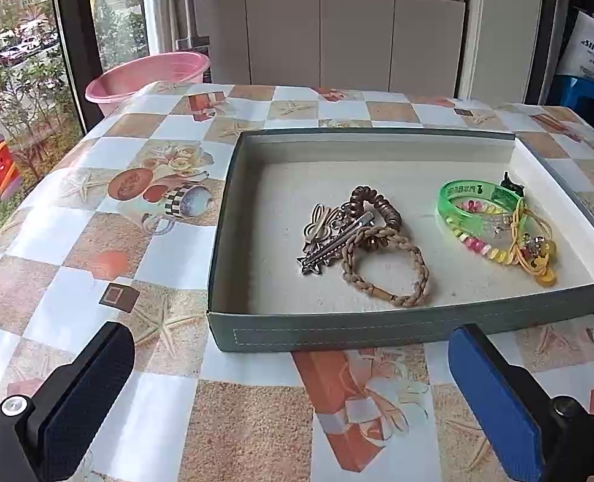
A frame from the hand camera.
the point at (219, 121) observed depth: 428 mm
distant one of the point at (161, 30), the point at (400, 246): The point at (161, 30)
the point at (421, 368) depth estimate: 197 mm
